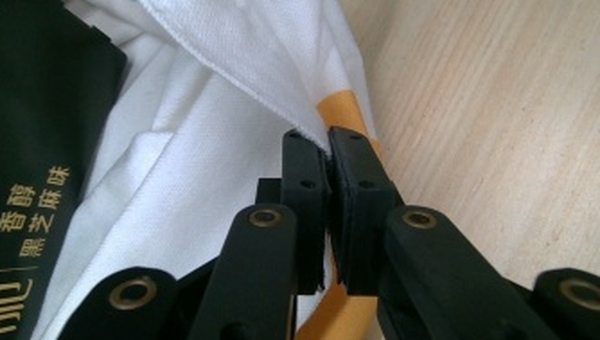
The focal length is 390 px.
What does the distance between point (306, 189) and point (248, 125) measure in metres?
0.040

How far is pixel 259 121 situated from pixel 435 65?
0.065 metres

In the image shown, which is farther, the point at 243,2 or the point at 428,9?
the point at 428,9

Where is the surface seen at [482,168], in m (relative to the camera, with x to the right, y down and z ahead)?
(0.057, -0.001, 0.122)

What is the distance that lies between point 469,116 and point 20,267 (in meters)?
0.153

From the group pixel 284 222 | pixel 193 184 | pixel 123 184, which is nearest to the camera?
pixel 284 222

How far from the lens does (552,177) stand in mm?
118

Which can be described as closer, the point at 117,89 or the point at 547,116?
the point at 547,116

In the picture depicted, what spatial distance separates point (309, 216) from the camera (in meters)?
0.078

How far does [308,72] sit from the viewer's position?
94 millimetres

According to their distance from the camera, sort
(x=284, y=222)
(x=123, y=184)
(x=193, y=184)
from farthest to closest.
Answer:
(x=123, y=184) → (x=193, y=184) → (x=284, y=222)

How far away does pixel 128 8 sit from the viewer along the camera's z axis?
14.4 centimetres

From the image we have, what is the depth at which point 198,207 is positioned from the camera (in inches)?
4.51

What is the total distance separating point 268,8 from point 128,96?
0.287 feet

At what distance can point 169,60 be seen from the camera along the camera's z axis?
0.145 meters

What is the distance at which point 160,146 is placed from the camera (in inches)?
4.84

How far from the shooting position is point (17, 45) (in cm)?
10.6

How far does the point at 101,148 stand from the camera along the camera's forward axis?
14.6cm

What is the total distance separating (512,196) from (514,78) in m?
0.038

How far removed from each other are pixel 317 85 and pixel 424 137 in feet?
0.158

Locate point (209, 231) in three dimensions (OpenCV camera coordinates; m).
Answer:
(-0.027, 0.018, 0.115)

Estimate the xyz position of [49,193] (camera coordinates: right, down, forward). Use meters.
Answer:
(-0.084, 0.008, 0.128)

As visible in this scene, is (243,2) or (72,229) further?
(72,229)
